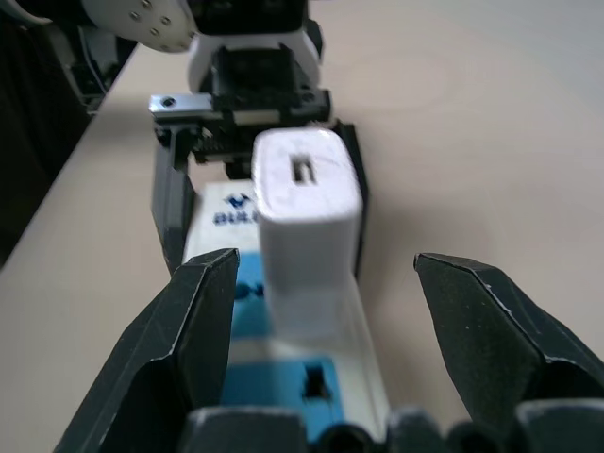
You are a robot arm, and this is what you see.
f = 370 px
Prompt: Nearer to camera: the point at (174,291), or the point at (239,142)?
Response: point at (174,291)

Prompt: Order the point at (286,101) and the small white boxy charger at pixel (308,203) by distance to the camera: which is closest?
Response: small white boxy charger at pixel (308,203)

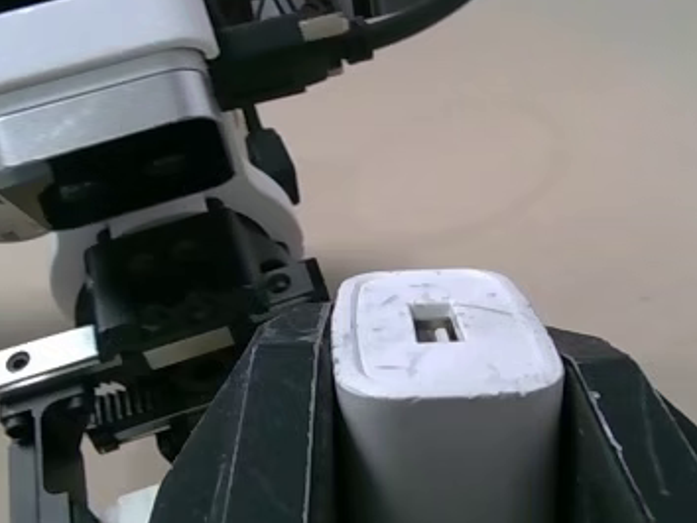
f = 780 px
Prompt: Nearer to camera: the point at (79,376), or the charger at pixel (443,402)?
Response: charger at pixel (443,402)

Prompt: Order the point at (627,466) and the point at (217,325) by distance to the camera: which is closest?
Response: point at (627,466)

